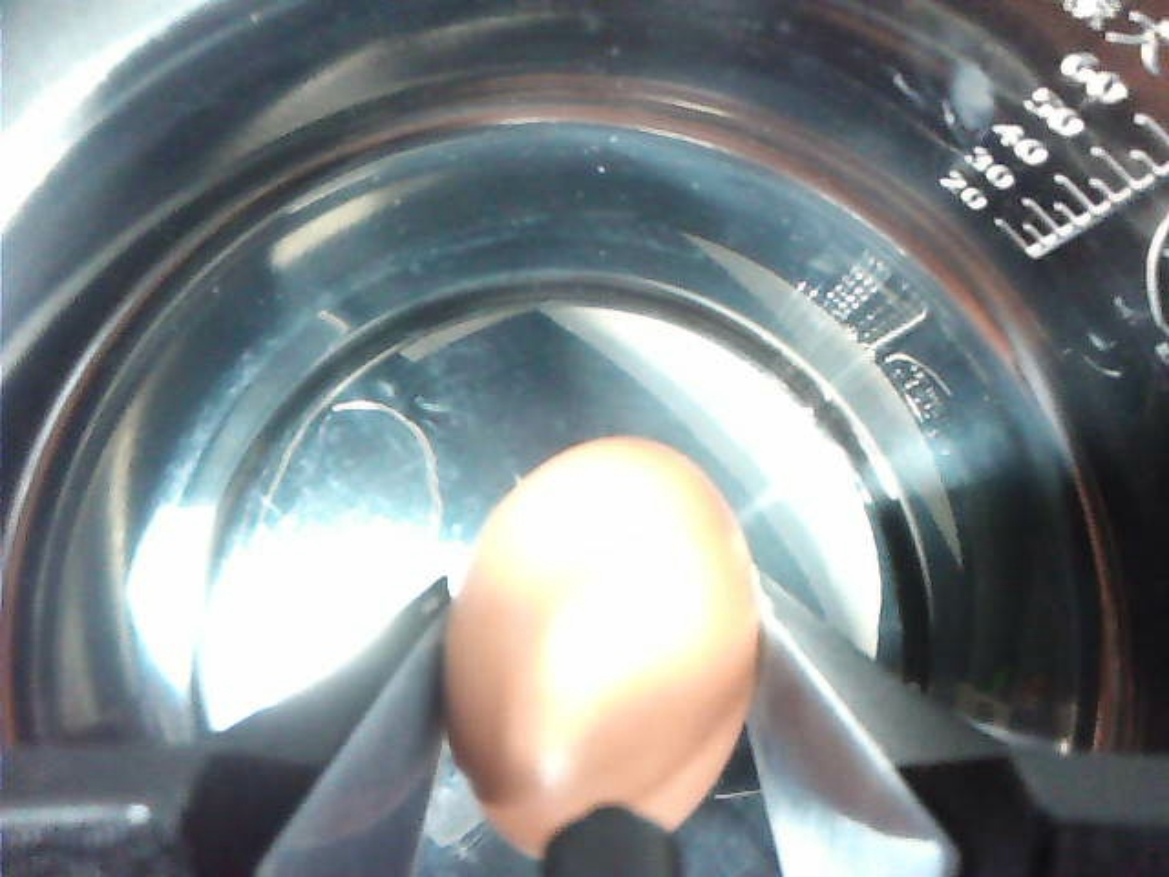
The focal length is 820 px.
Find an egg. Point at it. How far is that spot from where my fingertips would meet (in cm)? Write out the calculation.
Where the fingertips would meet: at (598, 594), depth: about 13.4 cm
Egg: at (603, 640), depth: about 10.1 cm
Ahead = object depth - fingertip depth = 10.1 - 13.4 = -3.3 cm
Right of the fingertips: about 0.1 cm
Down from the fingertips: about -0.1 cm
Total distance = sqrt(ahead^2 + right^2 + down^2) = sqrt((-3.3)^2 + 0.1^2 + (-0.1)^2) = 3.3 cm
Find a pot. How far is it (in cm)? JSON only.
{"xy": [221, 240], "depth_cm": 14.5}
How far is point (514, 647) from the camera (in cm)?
10.2
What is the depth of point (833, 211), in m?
0.146
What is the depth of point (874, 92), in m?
0.117
